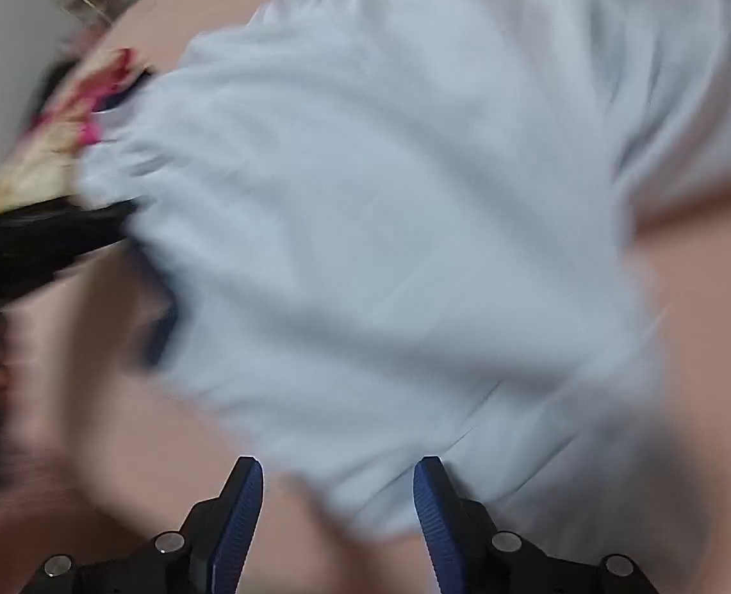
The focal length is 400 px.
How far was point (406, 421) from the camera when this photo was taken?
0.475 feet

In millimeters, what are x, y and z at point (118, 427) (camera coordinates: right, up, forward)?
(-166, -81, 216)

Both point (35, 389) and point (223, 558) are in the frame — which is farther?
point (35, 389)

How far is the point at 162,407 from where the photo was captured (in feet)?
0.67

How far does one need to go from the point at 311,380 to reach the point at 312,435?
0.077 ft

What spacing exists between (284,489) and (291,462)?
13 mm

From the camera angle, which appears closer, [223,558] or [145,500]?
[223,558]

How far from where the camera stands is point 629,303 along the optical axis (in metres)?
0.13

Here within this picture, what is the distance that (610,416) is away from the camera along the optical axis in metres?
0.12

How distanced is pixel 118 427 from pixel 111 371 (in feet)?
0.14

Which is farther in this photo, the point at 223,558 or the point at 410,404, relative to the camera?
the point at 410,404

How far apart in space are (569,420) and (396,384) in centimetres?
6.7

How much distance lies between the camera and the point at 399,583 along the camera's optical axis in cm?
12.4

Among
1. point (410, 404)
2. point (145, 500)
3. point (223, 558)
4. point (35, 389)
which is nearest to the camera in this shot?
point (223, 558)

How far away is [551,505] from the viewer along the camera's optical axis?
11.4cm

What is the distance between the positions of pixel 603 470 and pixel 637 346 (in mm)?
47

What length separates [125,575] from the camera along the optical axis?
0.05m

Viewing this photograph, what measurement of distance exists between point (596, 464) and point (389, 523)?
0.08 m

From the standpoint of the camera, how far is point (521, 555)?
0.214 ft

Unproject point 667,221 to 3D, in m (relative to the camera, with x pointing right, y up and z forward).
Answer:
(0.129, 0.039, 0.132)

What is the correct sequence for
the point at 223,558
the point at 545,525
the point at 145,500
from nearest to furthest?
1. the point at 223,558
2. the point at 545,525
3. the point at 145,500

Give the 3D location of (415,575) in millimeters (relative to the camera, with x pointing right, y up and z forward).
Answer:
(21, -106, 124)

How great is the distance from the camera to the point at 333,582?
13.3cm
